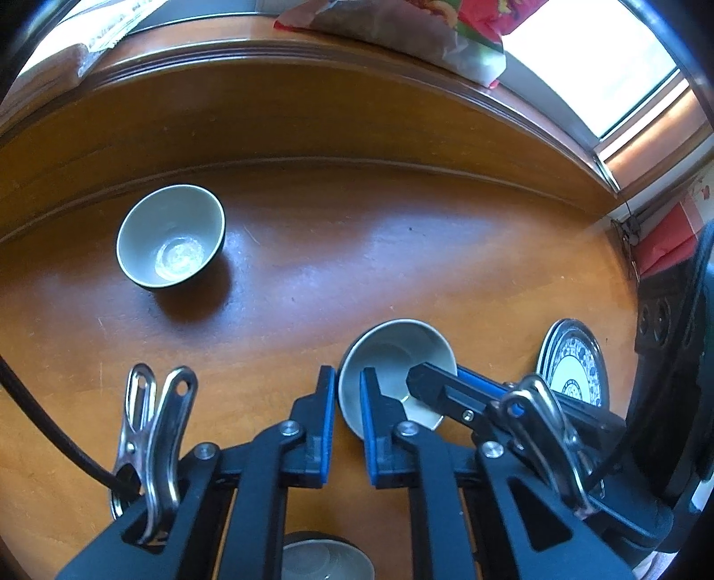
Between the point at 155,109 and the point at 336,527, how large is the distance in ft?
0.76

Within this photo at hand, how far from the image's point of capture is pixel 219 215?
0.363ft

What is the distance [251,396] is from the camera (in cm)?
12.0

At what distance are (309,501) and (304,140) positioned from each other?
7.93 inches

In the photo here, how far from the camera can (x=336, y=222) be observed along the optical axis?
164mm

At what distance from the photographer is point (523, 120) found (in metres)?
0.17

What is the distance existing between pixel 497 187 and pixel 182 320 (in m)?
0.30

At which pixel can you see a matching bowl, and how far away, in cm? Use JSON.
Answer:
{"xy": [171, 236], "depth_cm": 11.8}

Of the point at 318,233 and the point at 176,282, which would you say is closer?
the point at 176,282

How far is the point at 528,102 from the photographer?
21.8 cm

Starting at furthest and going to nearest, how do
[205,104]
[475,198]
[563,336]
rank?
[475,198], [563,336], [205,104]

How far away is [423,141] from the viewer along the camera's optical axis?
169mm

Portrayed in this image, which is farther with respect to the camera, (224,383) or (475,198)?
(475,198)

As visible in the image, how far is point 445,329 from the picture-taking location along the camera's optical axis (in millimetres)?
166

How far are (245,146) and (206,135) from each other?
26 millimetres

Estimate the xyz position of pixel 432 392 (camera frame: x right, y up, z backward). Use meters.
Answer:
(0.037, -0.041, -0.118)

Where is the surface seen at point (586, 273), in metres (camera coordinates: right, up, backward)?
(0.334, 0.043, -0.283)

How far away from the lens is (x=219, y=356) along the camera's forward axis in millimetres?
120
